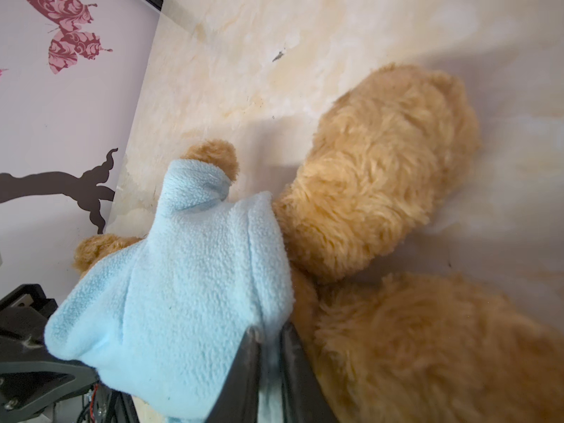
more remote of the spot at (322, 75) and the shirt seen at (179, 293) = spot at (322, 75)
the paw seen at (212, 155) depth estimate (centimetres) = 15
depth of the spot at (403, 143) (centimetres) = 8
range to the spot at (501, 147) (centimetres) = 10
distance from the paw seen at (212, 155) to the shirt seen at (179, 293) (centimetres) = 8
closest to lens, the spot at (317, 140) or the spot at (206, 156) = spot at (317, 140)
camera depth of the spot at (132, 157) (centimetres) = 52
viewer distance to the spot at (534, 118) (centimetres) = 10
